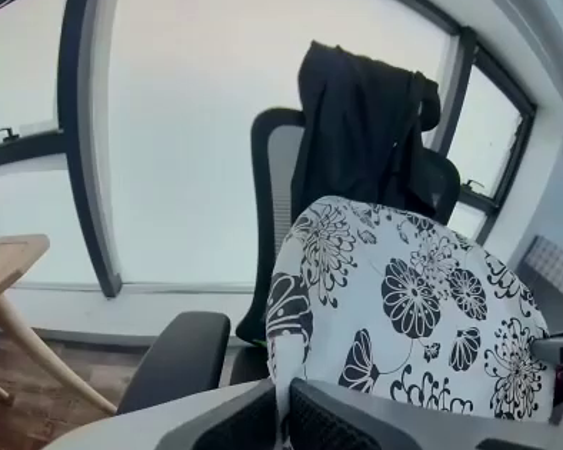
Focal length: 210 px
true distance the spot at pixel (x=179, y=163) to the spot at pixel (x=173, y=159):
3 cm
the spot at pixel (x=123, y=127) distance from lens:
78 cm
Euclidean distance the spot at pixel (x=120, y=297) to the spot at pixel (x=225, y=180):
88 cm
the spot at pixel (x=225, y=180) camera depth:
95 cm
